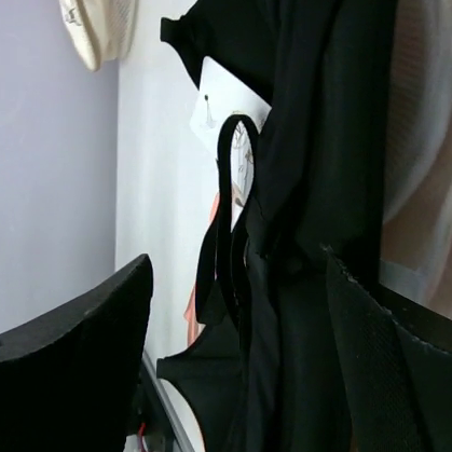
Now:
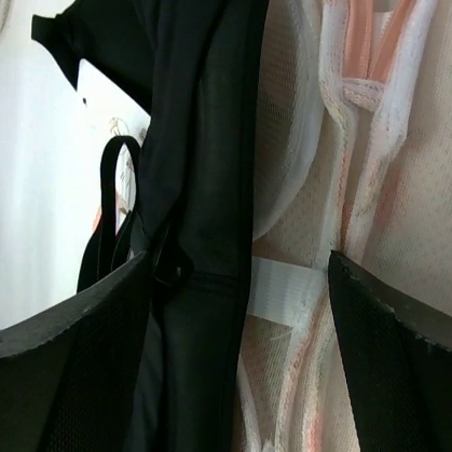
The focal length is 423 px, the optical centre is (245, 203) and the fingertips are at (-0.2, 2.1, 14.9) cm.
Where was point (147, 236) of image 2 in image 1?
[265, 220]
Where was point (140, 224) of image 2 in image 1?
[258, 210]
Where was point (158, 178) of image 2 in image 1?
[277, 163]
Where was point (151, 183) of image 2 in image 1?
[270, 168]
